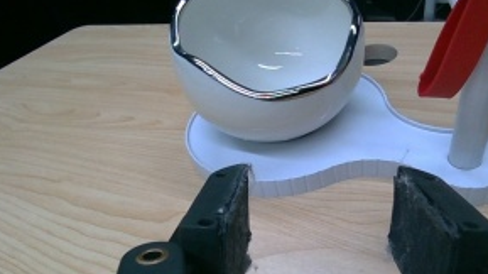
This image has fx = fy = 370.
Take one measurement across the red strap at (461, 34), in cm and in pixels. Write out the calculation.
Actual size ≈ 2.0 cm
Edges: (444, 26), (484, 46)
Apparent size = √((484 - 444)² + (46 - 26)²) = 45 px
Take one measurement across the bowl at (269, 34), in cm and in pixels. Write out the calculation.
Actual size ≈ 12.0 cm
Edges: (174, 60), (362, 60)
Apparent size = 362 - 174 = 188 px
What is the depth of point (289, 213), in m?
0.24
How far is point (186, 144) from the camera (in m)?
0.29
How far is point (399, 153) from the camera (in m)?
0.25
